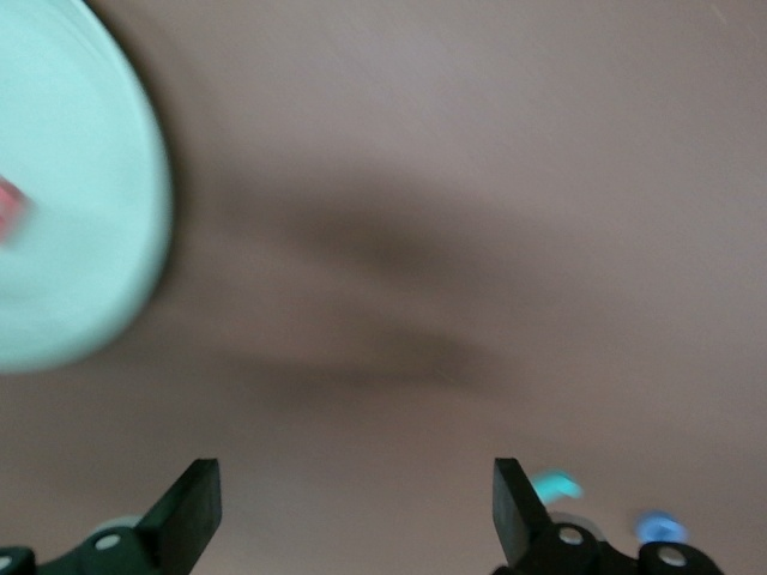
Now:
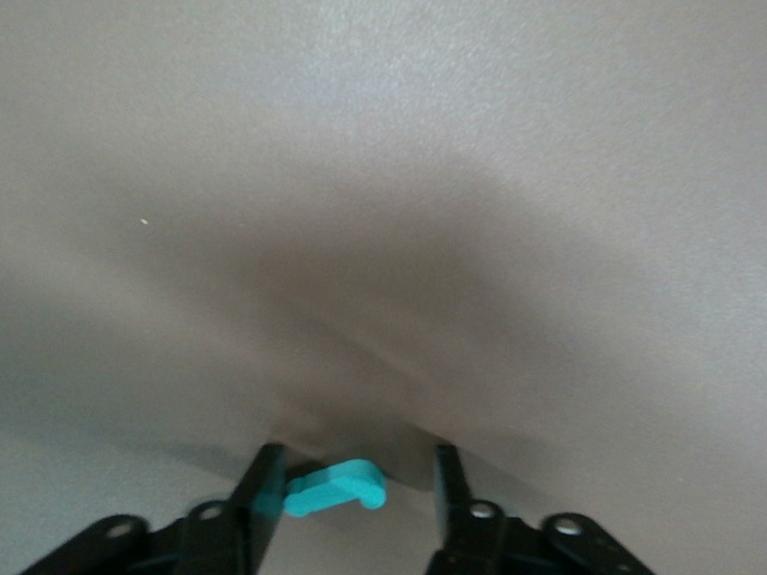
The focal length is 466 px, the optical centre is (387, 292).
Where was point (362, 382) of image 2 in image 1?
[568, 436]
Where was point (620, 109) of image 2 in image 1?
[687, 290]
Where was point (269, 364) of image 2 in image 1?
[519, 436]
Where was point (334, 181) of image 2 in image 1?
[549, 347]
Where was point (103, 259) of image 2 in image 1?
[434, 402]
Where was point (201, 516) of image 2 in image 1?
on the gripper
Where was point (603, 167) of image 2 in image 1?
[682, 316]
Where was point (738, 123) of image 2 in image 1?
[748, 285]
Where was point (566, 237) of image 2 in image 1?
[667, 350]
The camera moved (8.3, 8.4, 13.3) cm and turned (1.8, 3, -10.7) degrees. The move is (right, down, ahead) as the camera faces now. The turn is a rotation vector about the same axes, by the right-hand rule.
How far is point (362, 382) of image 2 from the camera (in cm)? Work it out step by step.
Match in image 1: (568, 436)
Lens distortion: small
Corrected for the turn = (568, 436) rotated by (-1.8, -3, 10.7) degrees = (512, 478)
Disparity in x = 512 − 362 = 150 px
Pixels from centre = 512 − 387 = 125 px
Depth = (focal length × move right − pixels from centre × move ahead) / disparity = (466 × 8.3 − 125 × 13.3) / 150 = (3867.8 − 1662.5) / 150 = 2205.3 / 150 = 14.7 cm
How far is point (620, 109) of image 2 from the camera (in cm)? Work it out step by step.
Match in image 1: (687, 290)
Lens distortion: small
Corrected for the turn = (687, 290) rotated by (-1.8, -3, 10.7) degrees = (648, 356)
Disparity in y = 356 − 109 = 247 px
Pixels from centre = 356 − 292 = 64 px
Depth = (focal length × move down − pixels from centre × move ahead) / disparity = (466 × 8.4 − 64 × 13.3) / 247 = (3914.4 − 851.2) / 247 = 3063.2 / 247 = 12.4 cm
